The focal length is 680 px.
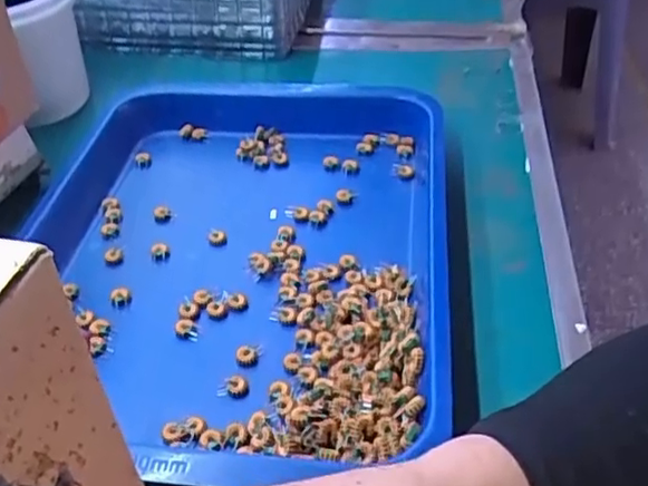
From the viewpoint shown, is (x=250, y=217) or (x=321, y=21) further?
(x=321, y=21)

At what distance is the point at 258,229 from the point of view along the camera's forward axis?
0.521 m

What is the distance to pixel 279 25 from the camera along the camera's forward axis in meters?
0.707

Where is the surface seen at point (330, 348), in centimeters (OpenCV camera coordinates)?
(0.4, 6.4, 41.5)

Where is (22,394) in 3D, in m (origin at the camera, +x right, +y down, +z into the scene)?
(-0.072, 0.036, 0.163)

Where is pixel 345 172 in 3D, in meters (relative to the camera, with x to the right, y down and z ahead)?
(0.018, -0.059, 0.570)

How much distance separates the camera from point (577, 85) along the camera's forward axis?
80.19 inches

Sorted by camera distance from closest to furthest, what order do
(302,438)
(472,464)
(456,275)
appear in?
(472,464)
(302,438)
(456,275)

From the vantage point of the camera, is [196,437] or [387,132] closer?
[196,437]

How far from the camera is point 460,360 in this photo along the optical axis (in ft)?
2.178

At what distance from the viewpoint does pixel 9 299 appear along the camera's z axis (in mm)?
156

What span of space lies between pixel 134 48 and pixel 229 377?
1.555 ft

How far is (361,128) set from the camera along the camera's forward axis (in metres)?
0.603

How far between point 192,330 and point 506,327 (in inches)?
8.97

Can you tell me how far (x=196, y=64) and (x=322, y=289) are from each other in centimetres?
39.4

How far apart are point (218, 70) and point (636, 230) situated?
3.836ft

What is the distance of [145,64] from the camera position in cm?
76.2

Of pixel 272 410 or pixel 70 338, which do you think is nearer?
pixel 70 338

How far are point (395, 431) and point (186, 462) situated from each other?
10.6 centimetres

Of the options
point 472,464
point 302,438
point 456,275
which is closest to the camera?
point 472,464

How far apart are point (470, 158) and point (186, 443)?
0.336 meters

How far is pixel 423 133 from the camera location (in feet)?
1.898

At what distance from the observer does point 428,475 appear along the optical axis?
0.248m
